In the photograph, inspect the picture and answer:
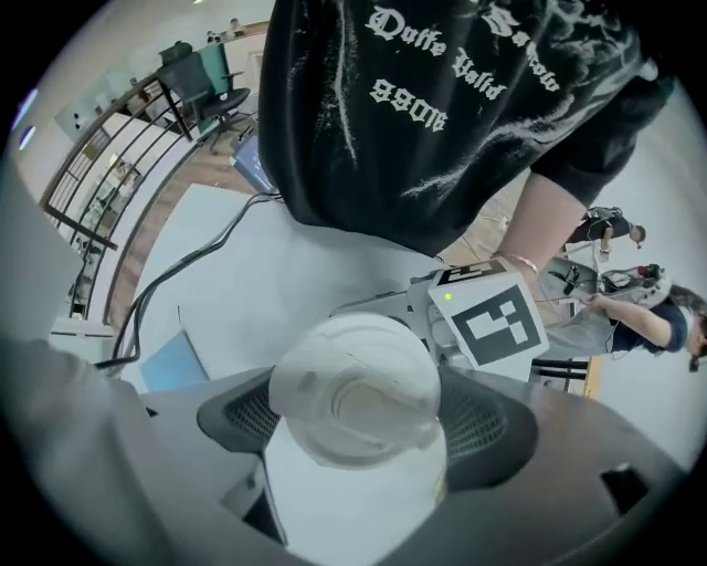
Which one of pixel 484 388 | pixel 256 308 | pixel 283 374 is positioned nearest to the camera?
pixel 484 388

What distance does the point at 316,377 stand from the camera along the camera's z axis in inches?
3.25

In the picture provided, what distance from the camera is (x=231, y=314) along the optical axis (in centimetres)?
24.1

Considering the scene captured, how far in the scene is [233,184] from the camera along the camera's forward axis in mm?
1170

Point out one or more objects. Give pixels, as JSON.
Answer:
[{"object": "cable", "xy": [185, 265]}]

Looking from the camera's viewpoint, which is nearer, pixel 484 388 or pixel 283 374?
pixel 484 388

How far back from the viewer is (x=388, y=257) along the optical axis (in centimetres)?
31.3

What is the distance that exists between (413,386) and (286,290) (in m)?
0.242

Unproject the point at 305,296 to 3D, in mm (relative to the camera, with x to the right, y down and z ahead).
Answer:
(-85, 19, 270)

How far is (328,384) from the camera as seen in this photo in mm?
82

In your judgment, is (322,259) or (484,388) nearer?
(484,388)

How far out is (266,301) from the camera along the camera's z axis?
25.7cm

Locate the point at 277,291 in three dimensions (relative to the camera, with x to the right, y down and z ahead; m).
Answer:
(-0.131, 0.009, 0.264)

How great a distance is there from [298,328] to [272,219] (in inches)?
8.33

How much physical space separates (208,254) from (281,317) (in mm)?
193

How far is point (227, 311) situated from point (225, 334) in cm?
3.9

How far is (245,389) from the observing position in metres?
0.066

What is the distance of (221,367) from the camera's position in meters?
0.217
